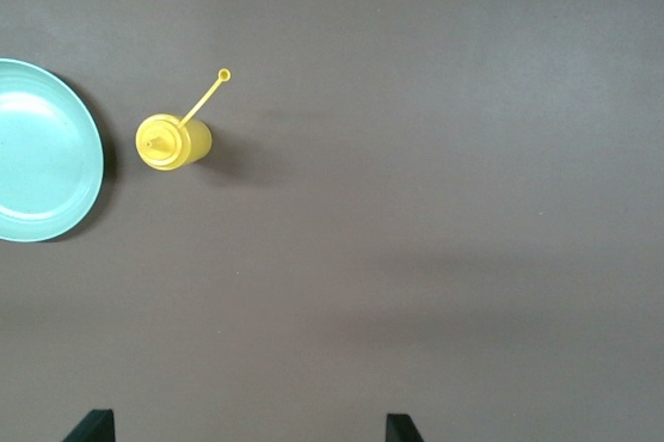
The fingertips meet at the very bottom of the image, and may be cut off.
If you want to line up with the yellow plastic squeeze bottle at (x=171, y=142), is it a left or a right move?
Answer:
I'm going with left.
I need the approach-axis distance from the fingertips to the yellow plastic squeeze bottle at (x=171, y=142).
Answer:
Looks like 0.243 m.
